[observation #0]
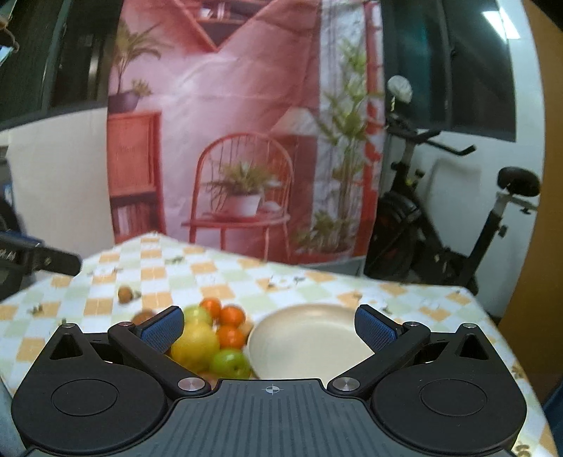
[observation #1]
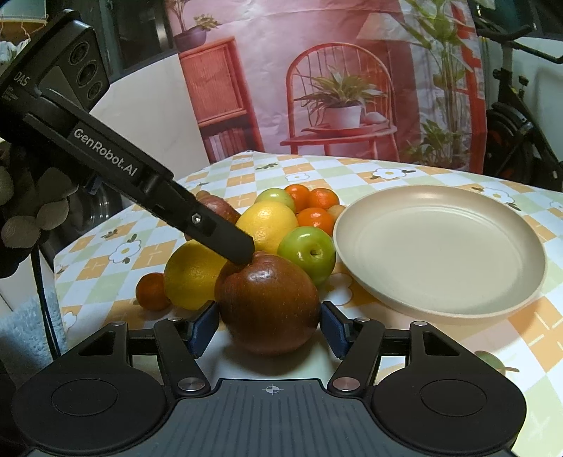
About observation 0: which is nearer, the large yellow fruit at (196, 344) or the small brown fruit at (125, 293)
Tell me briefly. The large yellow fruit, it seems.
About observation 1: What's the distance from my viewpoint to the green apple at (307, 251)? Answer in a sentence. Its depth is about 18.5 cm.
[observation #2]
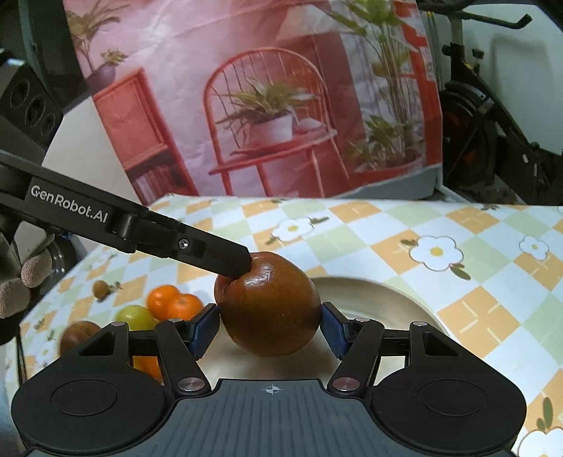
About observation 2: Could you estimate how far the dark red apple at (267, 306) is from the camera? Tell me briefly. Around 12.0 cm.
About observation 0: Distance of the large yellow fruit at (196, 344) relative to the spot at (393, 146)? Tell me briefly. Around 142.3 cm.
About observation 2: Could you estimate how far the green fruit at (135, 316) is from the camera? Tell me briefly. Somewhere near 21.7 cm.
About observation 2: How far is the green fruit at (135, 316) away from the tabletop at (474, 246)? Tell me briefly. 33.9 cm or so.
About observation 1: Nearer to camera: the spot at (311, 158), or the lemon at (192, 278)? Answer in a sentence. That's the lemon at (192, 278).
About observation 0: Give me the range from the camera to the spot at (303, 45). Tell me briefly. 87.8 cm.
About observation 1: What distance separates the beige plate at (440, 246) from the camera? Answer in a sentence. It's roughly 20.0 cm from the lens.
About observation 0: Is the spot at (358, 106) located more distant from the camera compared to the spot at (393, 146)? no
